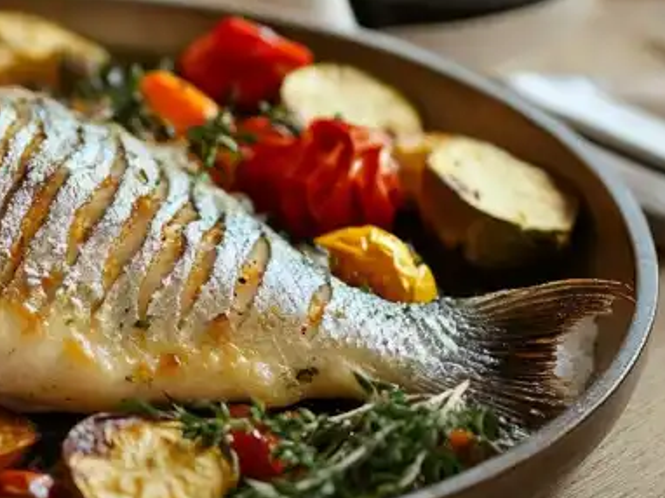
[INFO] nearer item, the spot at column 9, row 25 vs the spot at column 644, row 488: The spot at column 644, row 488.
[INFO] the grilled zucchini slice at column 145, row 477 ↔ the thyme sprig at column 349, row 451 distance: 62 mm.
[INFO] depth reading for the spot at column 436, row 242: 1096 mm.
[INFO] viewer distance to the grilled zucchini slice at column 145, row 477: 921 mm.
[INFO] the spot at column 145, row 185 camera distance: 1014 mm.
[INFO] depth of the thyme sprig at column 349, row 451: 929 mm.
